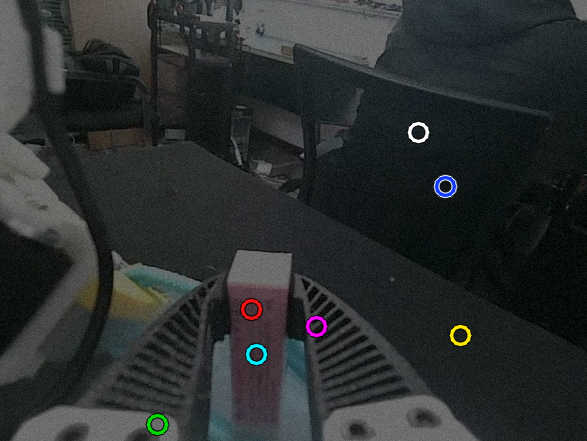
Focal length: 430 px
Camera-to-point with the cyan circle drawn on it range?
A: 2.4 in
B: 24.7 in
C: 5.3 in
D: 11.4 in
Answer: C: 5.3 in
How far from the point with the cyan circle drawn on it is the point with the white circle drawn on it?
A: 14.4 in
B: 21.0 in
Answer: B: 21.0 in
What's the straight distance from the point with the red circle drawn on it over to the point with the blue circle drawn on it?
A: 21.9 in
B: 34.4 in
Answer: A: 21.9 in
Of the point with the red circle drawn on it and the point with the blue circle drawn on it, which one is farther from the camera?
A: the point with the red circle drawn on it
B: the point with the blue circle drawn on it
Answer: B: the point with the blue circle drawn on it
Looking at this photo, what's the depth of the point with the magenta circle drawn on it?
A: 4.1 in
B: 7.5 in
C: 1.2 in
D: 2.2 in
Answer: A: 4.1 in
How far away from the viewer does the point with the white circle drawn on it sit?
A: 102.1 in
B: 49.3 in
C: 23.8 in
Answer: C: 23.8 in
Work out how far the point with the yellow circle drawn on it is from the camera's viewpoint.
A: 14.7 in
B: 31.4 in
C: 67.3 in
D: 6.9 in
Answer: A: 14.7 in
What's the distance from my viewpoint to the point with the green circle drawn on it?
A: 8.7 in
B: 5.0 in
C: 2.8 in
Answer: C: 2.8 in
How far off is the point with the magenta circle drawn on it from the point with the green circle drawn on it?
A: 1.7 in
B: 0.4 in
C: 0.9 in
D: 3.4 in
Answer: A: 1.7 in
